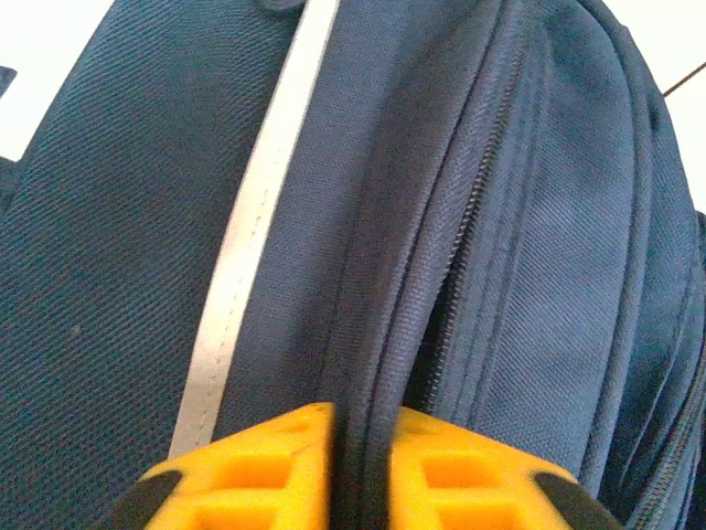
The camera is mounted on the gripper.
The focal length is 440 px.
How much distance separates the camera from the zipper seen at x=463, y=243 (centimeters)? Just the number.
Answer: 9.6
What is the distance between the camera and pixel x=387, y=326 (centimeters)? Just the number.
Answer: 8.1
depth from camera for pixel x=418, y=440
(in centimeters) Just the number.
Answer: 7.4
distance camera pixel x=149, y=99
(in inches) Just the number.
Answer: 5.6
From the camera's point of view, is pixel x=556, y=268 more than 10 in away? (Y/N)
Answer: N
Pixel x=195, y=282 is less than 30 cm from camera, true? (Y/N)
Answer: Y
